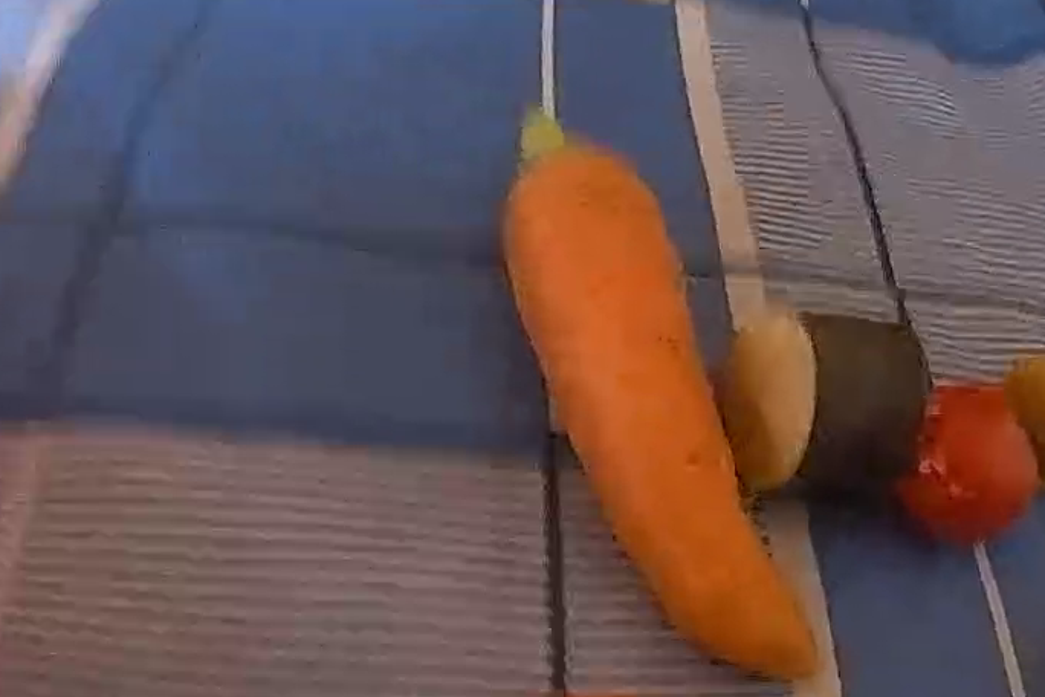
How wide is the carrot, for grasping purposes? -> approximately 1.0 inches
